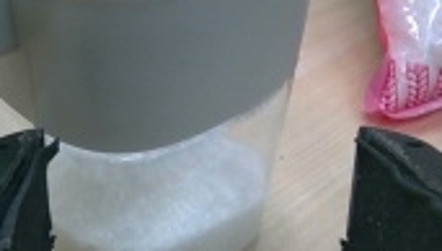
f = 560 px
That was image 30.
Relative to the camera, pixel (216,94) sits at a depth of 0.116 metres.
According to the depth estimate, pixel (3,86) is 0.115 metres from the camera.
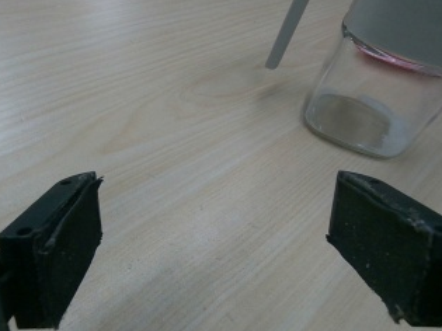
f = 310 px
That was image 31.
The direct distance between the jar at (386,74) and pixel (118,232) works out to 0.173 metres.
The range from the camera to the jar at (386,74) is 0.185 metres.
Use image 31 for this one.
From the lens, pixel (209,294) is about 0.133 metres away.
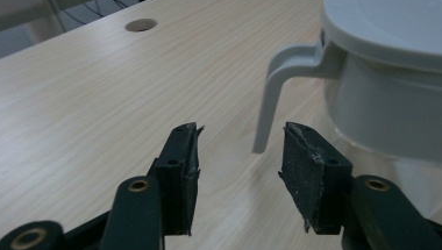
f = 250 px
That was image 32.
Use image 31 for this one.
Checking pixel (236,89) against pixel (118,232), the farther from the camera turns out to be pixel (236,89).
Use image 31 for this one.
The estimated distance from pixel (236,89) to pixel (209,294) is 0.166 metres.
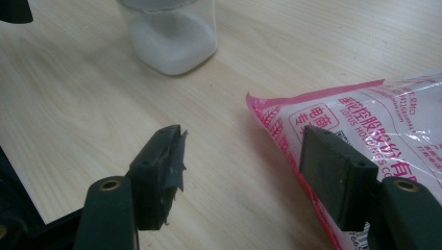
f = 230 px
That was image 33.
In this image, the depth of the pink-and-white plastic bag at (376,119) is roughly 0.125 metres.
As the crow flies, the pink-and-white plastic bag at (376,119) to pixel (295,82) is 0.095 metres.
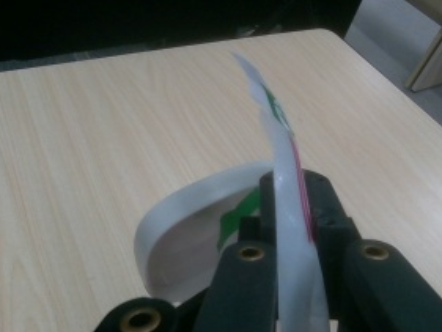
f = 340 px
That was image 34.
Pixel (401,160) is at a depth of 0.413 metres.
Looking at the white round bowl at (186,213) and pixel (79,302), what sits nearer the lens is the white round bowl at (186,213).
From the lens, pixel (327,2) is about 1.287 metres away.
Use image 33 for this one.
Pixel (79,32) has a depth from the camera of 0.279 metres.
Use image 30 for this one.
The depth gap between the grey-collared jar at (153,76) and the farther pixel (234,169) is 0.040 metres.
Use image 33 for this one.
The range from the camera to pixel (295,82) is 0.211 metres.
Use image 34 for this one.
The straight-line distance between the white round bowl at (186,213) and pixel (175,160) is 0.251 metres.
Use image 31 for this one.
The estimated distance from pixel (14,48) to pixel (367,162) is 0.281 metres.
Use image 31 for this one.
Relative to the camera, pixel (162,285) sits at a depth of 0.131 metres.
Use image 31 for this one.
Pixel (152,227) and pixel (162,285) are 0.029 metres apart.
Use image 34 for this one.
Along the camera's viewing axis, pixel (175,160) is 0.367 metres out.
